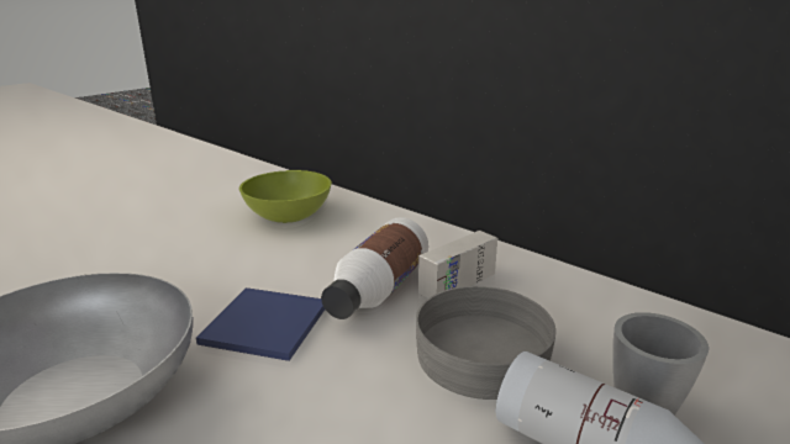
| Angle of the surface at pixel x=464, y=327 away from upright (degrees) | 90 |
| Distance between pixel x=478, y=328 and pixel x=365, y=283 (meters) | 0.099 |
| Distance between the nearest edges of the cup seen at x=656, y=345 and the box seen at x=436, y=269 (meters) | 0.158 |
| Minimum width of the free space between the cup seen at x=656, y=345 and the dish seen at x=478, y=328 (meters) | 0.040 |
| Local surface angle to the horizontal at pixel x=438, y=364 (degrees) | 87 |
